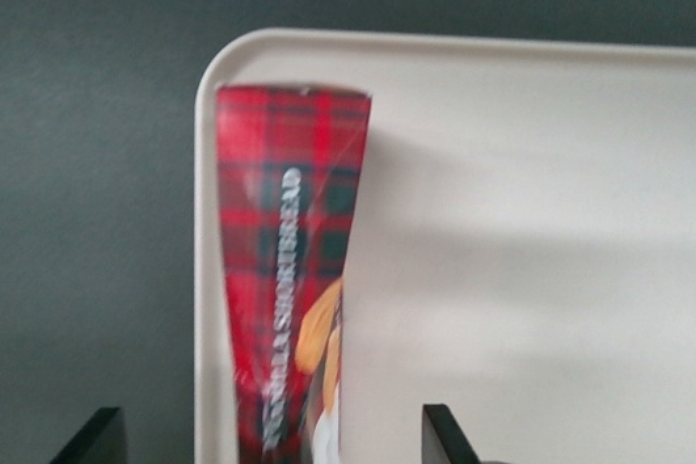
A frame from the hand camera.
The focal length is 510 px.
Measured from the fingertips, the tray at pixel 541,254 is 15.4cm away.
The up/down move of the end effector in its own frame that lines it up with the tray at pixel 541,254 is 3.6cm up.
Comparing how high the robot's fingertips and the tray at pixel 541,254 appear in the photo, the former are lower.
